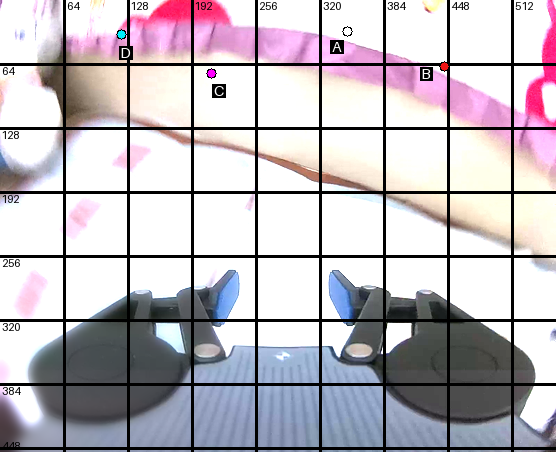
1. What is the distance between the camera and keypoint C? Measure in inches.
12.4
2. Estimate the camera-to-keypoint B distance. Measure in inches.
8.9
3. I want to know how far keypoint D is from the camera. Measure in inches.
10.5
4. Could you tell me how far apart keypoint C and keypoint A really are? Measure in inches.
7.7
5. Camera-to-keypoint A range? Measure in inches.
9.2
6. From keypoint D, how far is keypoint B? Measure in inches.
18.7
